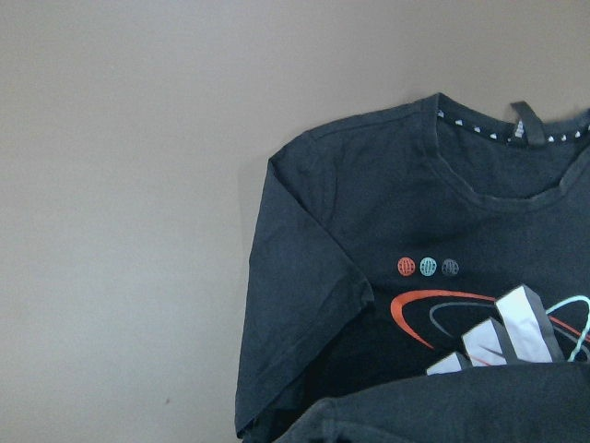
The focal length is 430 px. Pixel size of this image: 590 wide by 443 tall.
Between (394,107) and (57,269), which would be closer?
(57,269)

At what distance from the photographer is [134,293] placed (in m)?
0.390

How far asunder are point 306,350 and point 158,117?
256 mm

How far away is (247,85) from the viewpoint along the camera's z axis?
42.5 centimetres

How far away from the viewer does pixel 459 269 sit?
0.396m

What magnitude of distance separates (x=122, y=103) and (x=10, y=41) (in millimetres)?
116

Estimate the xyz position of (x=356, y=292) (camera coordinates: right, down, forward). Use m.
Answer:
(0.053, 0.060, 0.376)

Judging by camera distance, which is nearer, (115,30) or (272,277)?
(272,277)

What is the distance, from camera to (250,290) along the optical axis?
37.3 cm

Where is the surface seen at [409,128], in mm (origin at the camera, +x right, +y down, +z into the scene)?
(112, -93, 419)

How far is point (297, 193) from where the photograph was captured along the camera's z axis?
404 millimetres

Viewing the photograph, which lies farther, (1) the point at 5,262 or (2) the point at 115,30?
(2) the point at 115,30

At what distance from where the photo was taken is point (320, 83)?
0.425 m

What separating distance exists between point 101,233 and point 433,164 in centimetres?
31.8

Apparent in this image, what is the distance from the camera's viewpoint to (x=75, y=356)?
1.242ft

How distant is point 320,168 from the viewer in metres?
0.408

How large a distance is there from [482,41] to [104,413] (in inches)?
20.30

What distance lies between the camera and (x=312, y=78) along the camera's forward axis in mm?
426

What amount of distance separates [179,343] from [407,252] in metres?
0.225

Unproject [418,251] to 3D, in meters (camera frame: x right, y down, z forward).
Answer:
(0.114, 0.026, 0.399)

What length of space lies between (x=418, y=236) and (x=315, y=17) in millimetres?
246
